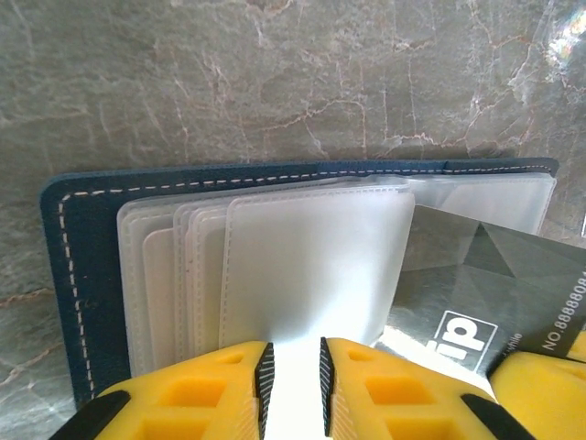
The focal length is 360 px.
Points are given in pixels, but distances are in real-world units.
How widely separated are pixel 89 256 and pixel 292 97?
0.177ft

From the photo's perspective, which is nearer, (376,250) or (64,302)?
(64,302)

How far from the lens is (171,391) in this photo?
69mm

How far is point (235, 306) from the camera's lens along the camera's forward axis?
3.29 inches

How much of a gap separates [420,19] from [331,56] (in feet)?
0.091

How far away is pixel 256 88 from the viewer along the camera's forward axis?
0.077 metres

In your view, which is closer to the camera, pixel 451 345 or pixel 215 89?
pixel 215 89

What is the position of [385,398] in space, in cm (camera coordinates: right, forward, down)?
(1.9, 7.1, 3.5)

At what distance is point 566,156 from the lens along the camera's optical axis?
0.490 ft

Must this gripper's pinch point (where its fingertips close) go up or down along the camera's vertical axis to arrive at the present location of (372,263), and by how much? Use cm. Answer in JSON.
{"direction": "up", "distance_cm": 2.3}

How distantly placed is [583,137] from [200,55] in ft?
0.534

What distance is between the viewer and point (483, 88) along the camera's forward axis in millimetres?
110

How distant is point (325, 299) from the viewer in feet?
0.317

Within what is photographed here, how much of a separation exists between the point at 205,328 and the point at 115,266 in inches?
0.95

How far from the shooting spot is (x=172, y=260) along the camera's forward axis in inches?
2.89

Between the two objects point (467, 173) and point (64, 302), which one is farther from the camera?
point (467, 173)

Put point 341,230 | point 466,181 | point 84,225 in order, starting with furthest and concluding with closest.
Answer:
point 466,181, point 341,230, point 84,225

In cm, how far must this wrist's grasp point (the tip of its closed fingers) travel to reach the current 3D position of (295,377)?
1.4

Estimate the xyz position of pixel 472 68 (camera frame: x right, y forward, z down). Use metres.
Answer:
(0.054, 0.104, -0.045)

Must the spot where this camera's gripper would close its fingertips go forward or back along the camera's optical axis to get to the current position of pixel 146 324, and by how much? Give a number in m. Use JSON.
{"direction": "back", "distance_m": 0.017}

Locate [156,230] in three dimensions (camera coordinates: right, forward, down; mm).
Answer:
(-26, 70, 2)

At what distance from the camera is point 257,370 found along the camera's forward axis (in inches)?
3.06

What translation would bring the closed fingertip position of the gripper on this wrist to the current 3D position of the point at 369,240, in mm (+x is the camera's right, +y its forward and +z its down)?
(20, 3, -29)

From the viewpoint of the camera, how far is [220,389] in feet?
0.225

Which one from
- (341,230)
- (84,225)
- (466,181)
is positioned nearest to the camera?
(84,225)

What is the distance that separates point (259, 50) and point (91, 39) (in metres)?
0.031
